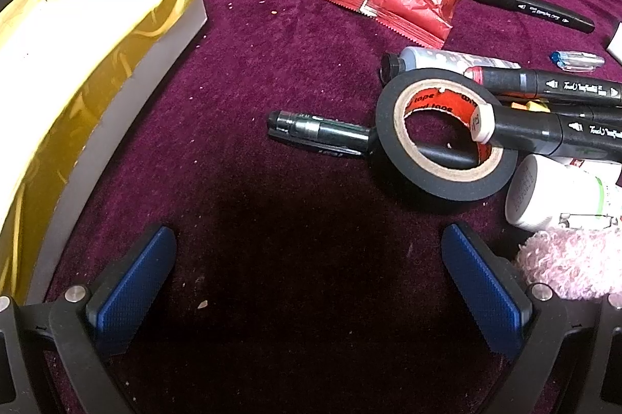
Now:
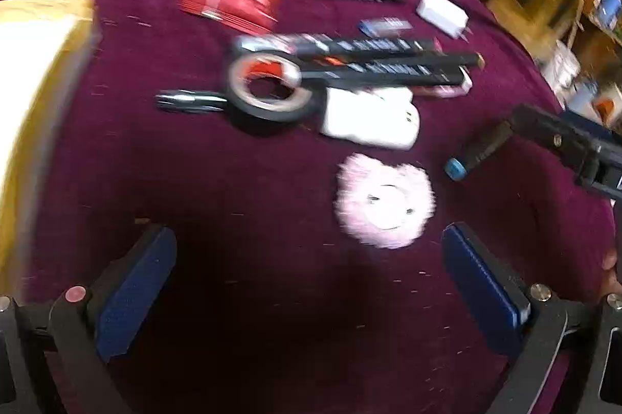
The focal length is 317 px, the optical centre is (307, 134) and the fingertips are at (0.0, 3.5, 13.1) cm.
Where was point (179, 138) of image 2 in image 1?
[292, 191]
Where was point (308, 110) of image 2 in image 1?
[496, 184]
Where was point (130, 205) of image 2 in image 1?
[200, 279]
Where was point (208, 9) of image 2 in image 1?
[364, 3]
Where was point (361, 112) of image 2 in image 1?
[574, 200]
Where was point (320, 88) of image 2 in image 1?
[514, 149]
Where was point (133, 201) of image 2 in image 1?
[203, 274]
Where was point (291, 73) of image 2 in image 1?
[483, 119]
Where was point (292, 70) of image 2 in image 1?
[484, 114]
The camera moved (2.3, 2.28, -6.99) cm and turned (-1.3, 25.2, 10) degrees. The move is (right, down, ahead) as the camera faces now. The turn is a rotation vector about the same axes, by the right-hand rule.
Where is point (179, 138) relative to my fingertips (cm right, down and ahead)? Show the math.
Same point in image 1: (292, 191)
Lens distortion: small
With the camera's turn undone = (292, 191) rotated by (1.3, -25.2, -10) degrees = (152, 205)
Shift in y = 205 - 138 = 67 px
Pixels from centre = 205 - 134 = 71 px
Depth = (focal length * move down - pixels from centre * move ahead) / shift = (317 * 2.28 - 71 * (-6.99)) / 67 = (722.76 - (-496.29)) / 67 = 1219.05 / 67 = 18.2 cm
Right of the camera ~ -7.8 cm
Down from the camera ~ 0.2 cm
From the fingertips = (right, down, depth) - fingertips = (-7.8, 0.2, 18.2) - (0.0, 3.5, 13.1) = (-7.8, -3.3, 5.1) cm
Is that point where the fingertips would close? no
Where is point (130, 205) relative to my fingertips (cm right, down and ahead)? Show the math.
Same point in image 1: (200, 279)
Lens distortion: large, but it mostly cancels out here
With the camera's turn undone = (200, 279) rotated by (1.3, -25.2, -10) degrees = (46, 345)
Shift in y = 345 - 205 = 140 px
Pixels from centre = 345 - 134 = 211 px
Depth = (focal length * move down - pixels from centre * move ahead) / shift = (317 * 2.28 - 211 * (-6.99)) / 140 = (722.76 - (-1474.89)) / 140 = 2197.65 / 140 = 15.7 cm
Right of the camera ~ -10.1 cm
Down from the camera ~ 4.0 cm
From the fingertips = (right, down, depth) - fingertips = (-10.1, 4.0, 15.7) - (0.0, 3.5, 13.1) = (-10.1, 0.5, 2.6) cm
Is that point where the fingertips would close? no
